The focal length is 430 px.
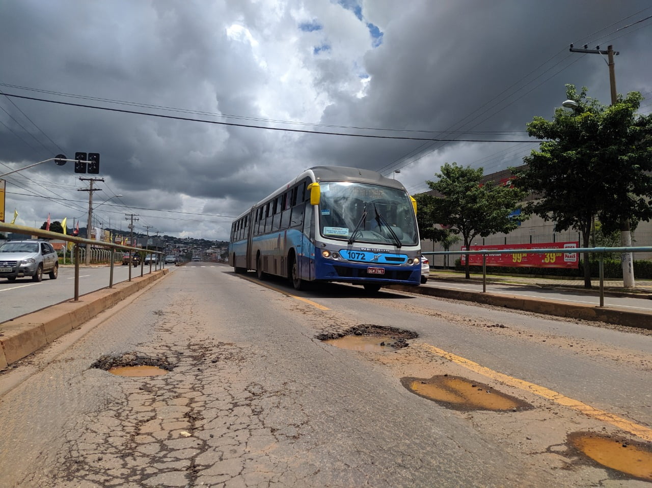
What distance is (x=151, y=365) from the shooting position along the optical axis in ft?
14.0

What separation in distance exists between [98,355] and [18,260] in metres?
7.77

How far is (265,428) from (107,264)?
31.2 feet

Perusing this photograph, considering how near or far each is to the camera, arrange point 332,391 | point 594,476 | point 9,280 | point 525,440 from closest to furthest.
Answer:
point 594,476 → point 525,440 → point 332,391 → point 9,280

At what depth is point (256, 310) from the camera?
8.14m

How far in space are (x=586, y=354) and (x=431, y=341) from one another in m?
1.70

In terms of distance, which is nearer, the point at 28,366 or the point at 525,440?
the point at 525,440

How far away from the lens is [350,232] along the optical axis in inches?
412

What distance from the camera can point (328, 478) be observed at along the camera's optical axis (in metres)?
2.17

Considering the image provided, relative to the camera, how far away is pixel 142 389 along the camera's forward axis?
354cm

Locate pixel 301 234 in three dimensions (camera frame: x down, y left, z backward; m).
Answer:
(-0.26, 0.65, -11.58)

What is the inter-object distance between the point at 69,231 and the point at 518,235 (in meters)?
70.6

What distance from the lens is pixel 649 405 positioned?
3242 millimetres

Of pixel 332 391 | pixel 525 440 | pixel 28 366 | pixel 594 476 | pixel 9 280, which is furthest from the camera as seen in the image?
pixel 9 280

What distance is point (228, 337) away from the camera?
5629 millimetres

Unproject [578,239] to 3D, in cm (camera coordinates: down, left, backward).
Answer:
(-25, -1578, -2686)

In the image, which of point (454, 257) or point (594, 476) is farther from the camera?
point (454, 257)

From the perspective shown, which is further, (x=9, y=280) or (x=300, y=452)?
(x=9, y=280)

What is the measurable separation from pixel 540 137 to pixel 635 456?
1710 centimetres

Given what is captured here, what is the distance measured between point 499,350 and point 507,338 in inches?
33.7

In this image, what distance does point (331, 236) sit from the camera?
408 inches

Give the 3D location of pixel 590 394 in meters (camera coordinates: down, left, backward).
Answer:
(1.22, -2.15, -3.48)

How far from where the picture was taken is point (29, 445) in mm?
2543
